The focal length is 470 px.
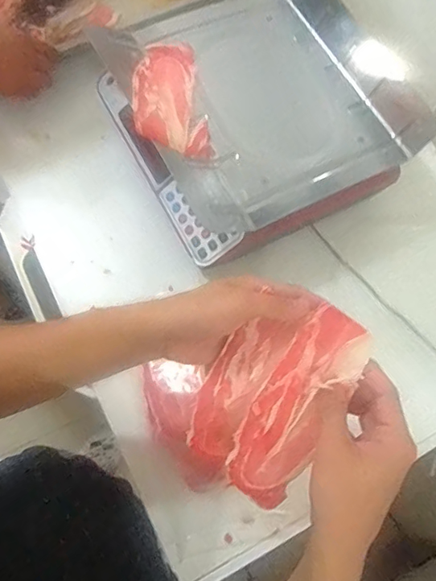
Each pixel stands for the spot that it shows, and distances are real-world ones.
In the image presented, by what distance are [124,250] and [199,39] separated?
32.0 centimetres

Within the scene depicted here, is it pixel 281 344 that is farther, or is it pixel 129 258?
pixel 129 258

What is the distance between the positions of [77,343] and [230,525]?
0.306m

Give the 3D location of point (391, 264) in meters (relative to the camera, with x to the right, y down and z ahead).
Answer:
(0.258, -0.039, 0.711)

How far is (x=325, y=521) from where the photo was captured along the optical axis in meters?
0.377

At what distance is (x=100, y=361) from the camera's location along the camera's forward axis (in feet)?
1.360

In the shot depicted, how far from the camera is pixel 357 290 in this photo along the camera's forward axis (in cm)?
69.6

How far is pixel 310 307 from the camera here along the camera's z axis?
0.419 metres

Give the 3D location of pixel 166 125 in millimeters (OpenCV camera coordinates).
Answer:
(-62, -200, 572)

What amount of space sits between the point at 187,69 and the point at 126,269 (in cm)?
28.7

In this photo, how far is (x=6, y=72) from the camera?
2.274 feet

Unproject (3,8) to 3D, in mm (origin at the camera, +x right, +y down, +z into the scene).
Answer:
(-357, -468, 778)

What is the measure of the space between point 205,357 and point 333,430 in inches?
4.85

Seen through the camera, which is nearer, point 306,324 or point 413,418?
point 306,324

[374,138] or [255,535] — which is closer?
[255,535]

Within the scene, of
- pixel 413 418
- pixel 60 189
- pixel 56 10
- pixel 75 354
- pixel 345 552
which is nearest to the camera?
pixel 345 552

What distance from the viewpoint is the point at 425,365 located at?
2.194ft

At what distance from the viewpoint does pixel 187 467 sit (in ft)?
1.892

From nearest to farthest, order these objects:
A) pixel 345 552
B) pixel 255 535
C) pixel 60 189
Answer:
pixel 345 552
pixel 255 535
pixel 60 189

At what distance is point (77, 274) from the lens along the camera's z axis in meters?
0.655

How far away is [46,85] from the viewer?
0.740m

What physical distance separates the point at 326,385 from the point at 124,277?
34.9 centimetres

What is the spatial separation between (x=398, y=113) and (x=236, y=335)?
1.374ft
